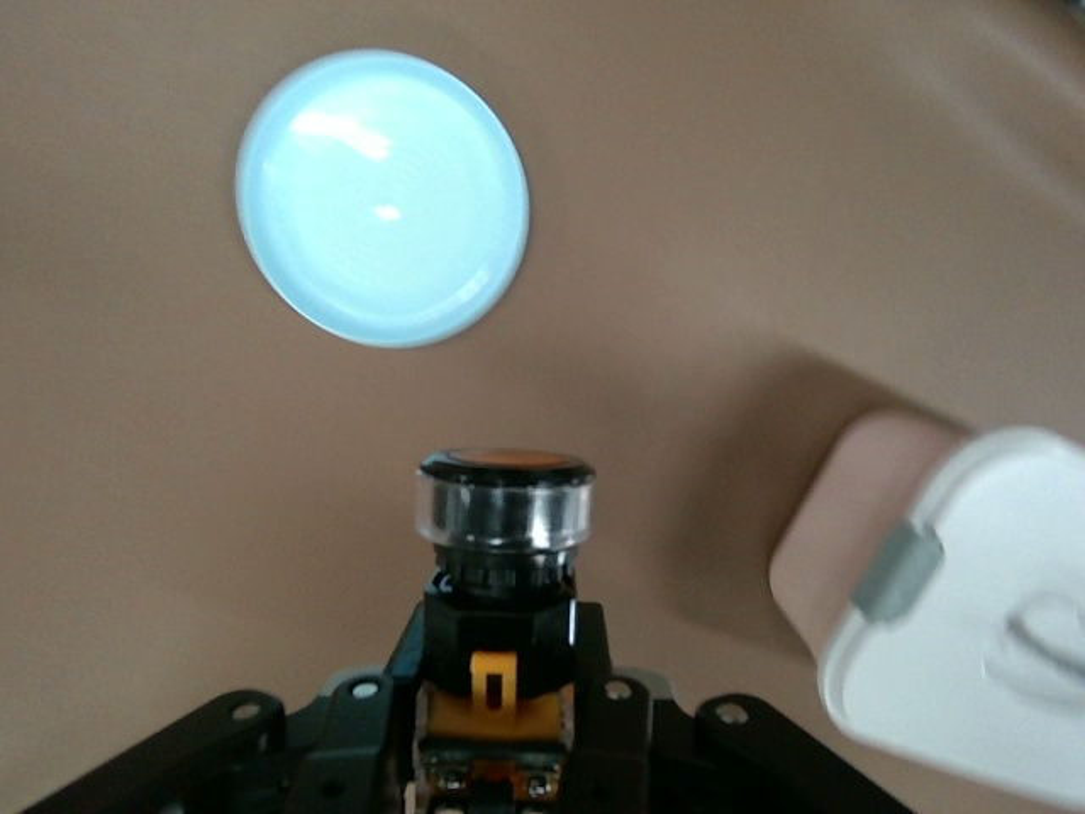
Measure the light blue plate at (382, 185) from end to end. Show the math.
True span ~ 19.3 cm
Endpoints: (274, 90), (491, 307)
Span in pixels = sqrt((491 - 274)**2 + (307 - 90)**2) = 307 px
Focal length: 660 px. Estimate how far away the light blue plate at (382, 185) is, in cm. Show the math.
Distance from the camera = focal length * true span / span in pixels = 660 * 19.3 / 307 = 41.5 cm
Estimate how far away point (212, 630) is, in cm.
51.9
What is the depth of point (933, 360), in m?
0.548
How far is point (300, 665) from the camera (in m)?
0.539
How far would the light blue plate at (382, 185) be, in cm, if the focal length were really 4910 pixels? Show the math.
Distance from the camera = focal length * true span / span in pixels = 4910 * 19.3 / 307 = 308.7 cm
